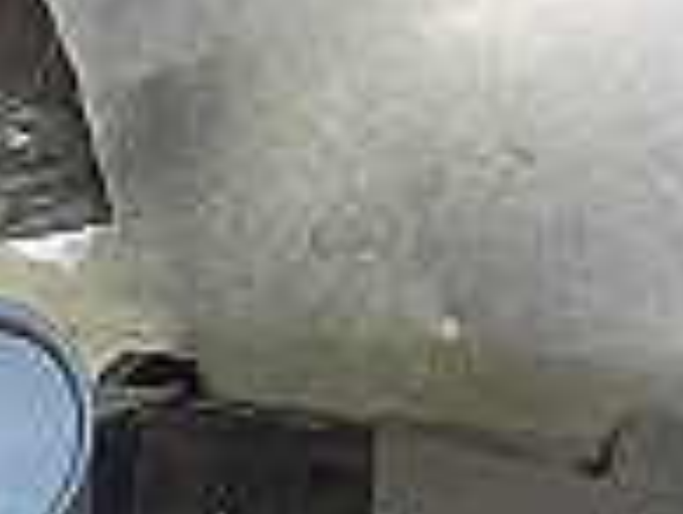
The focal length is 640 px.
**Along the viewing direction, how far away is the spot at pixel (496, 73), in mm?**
558 mm

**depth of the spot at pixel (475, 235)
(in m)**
0.581 m

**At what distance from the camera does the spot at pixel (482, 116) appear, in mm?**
568 mm

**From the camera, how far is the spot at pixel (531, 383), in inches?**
22.1 in

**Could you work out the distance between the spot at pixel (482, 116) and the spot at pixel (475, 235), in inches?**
4.2 in

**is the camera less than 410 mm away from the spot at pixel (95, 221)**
No

